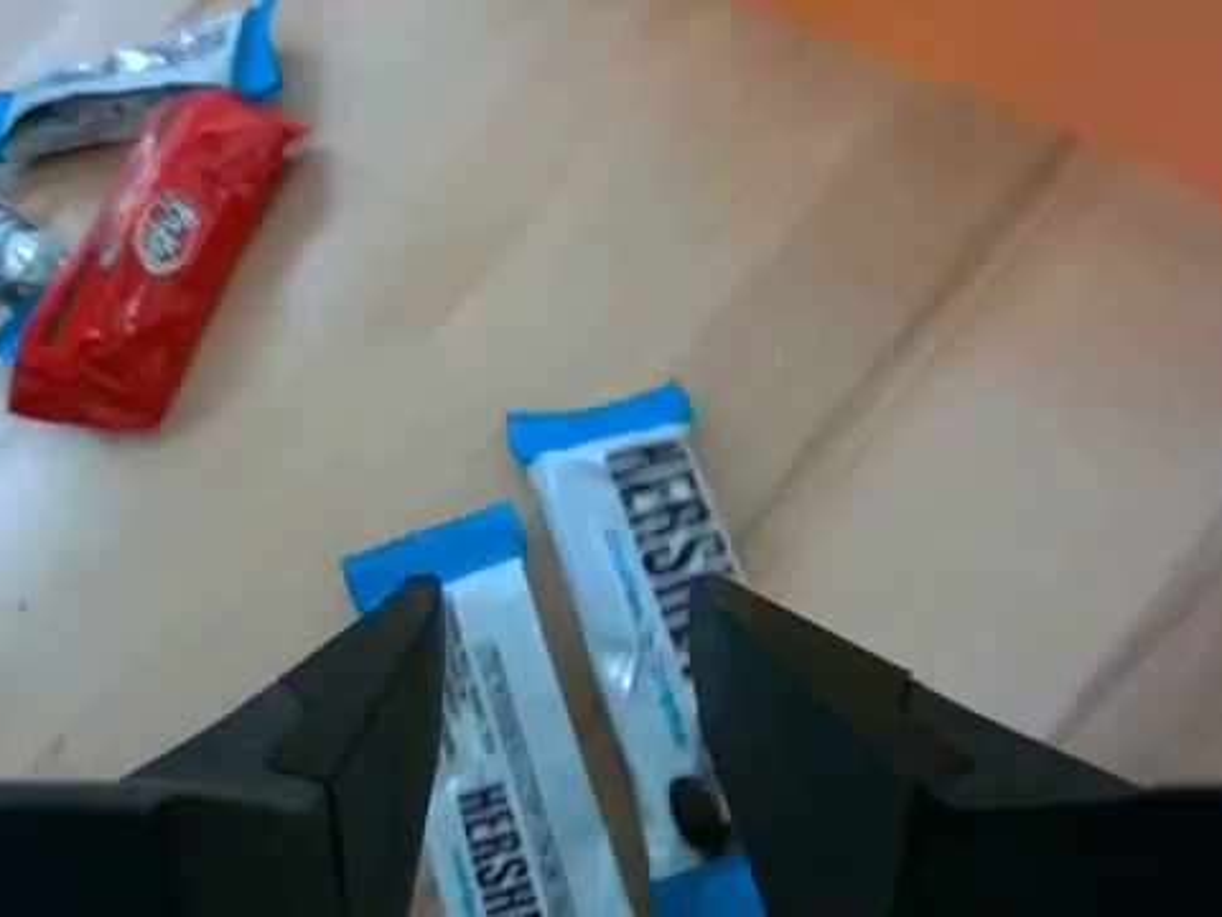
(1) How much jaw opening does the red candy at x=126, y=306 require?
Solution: I'd put it at 3.1 cm.
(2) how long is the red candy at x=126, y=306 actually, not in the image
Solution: 8.7 cm or so.
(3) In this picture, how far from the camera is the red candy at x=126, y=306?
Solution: 18.2 cm.
